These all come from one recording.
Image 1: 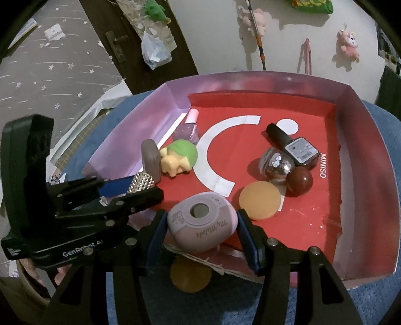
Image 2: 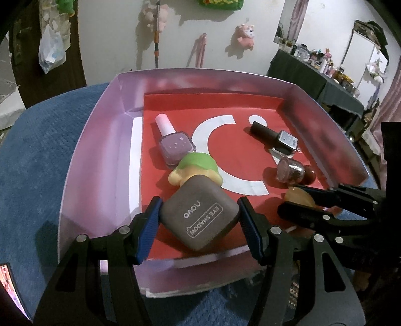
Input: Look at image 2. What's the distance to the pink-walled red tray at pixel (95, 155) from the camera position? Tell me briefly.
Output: I'd say 11.2 cm.
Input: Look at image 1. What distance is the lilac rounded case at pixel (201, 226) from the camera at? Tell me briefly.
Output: Looks like 9.8 cm.
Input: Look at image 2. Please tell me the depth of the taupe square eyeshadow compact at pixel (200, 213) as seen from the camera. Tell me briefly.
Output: 9.8 cm from the camera.
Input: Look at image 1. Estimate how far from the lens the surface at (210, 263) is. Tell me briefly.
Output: It's about 8.8 cm away.
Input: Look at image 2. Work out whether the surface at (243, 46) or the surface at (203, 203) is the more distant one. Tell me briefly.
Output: It would be the surface at (243, 46).
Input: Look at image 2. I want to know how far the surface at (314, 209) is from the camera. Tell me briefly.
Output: 9.7 cm from the camera.
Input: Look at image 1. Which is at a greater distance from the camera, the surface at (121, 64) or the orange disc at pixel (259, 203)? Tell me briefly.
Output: Looks like the surface at (121, 64).
